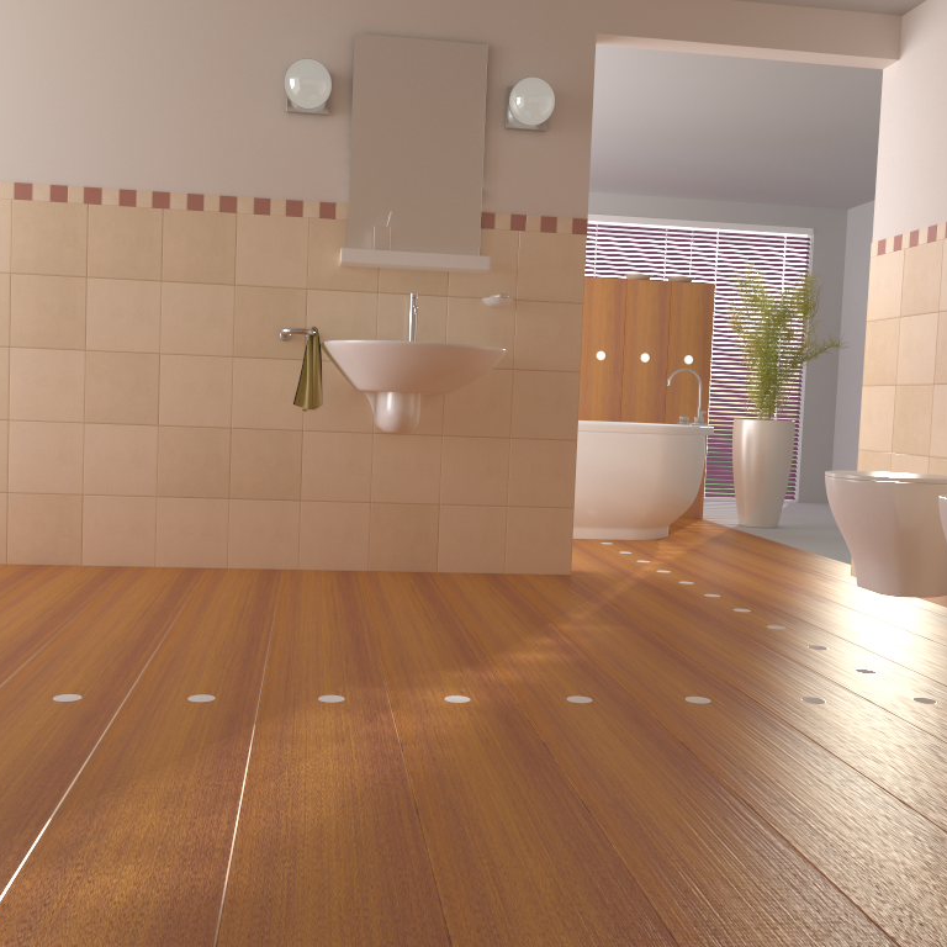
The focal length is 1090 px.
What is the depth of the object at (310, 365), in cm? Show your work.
Endpoints: (314, 329), (314, 409)
Real span ≈ 29.2 cm
Apparent span = 409 − 329 = 80 px
Depth = focal length × real span / apparent span = 1090 × 29.2 / 80 = 397.9 cm
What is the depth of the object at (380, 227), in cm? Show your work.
Endpoints: (388, 211), (387, 250)
Real span ≈ 14.3 cm
Apparent span = √((388 − 387)² + (250 − 211)²) = 39 px
Depth = focal length × real span / apparent span = 1090 × 14.3 / 39 = 399.7 cm
